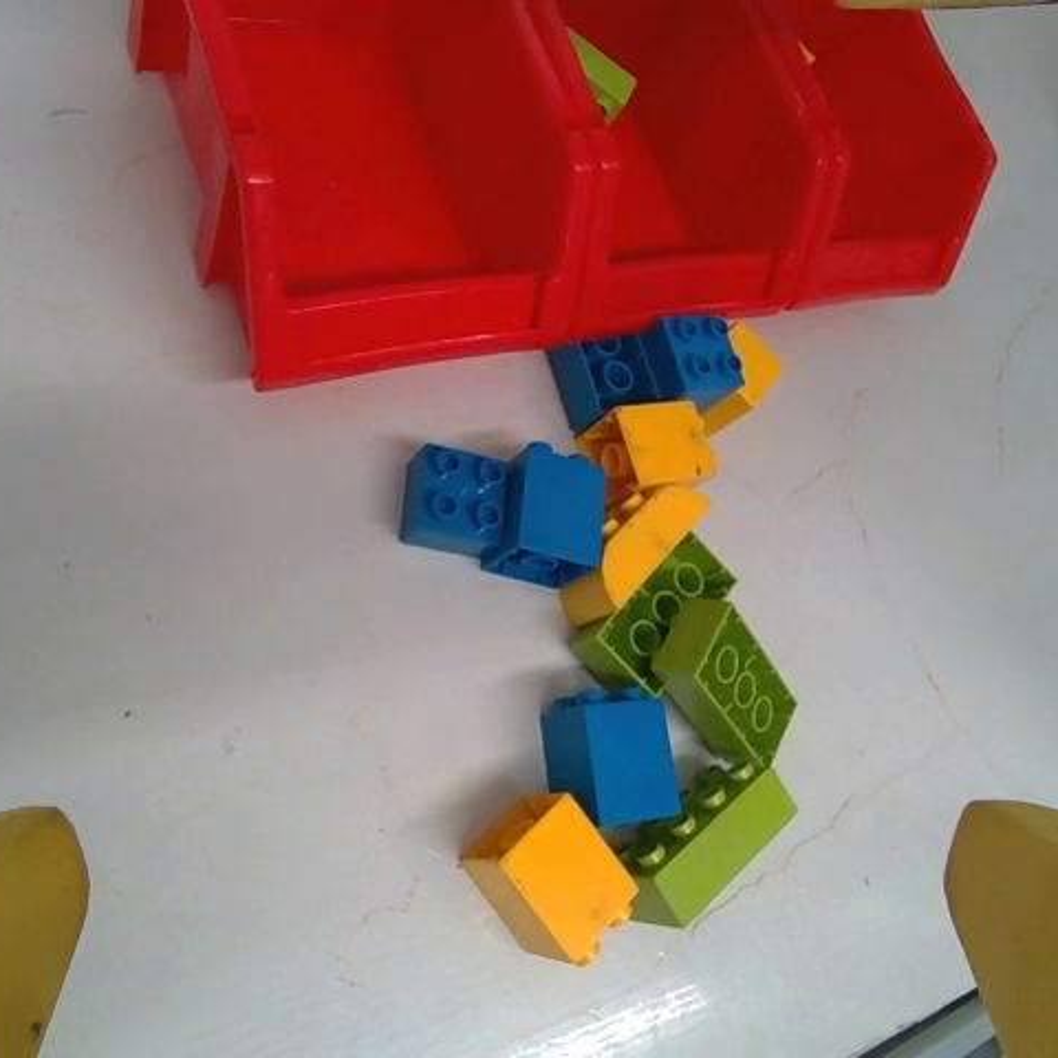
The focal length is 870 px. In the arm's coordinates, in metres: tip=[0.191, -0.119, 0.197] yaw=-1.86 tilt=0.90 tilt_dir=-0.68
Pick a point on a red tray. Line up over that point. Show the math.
Red tray: pixel (391, 331)
Spot straight below the gripper: (238, 854)
Error right in the image ≈ 0.028 m
Error up in the image ≈ 0.163 m
Image right, in the arm's axes = (cos(yaw), sin(yaw)) = (cos(-1.86), sin(-1.86)) = (-0.285, -0.958)
Image up, in the arm's axes = (-sin(yaw), cos(yaw)) = (0.958, -0.285)
Move = error right × image right + error up × image up = 0.028 × (-0.285, -0.958) + 0.163 × (0.958, -0.285) = (0.148, -0.073) m
New position = tip + move = (0.191, -0.119) + (0.148, -0.073) = (0.339, -0.192) m
Distance to move = √(0.148² + (-0.073)²) = 0.165 m
Lined up before the move (within 0.02 m)? 0.165 ≥ 0.02, so no
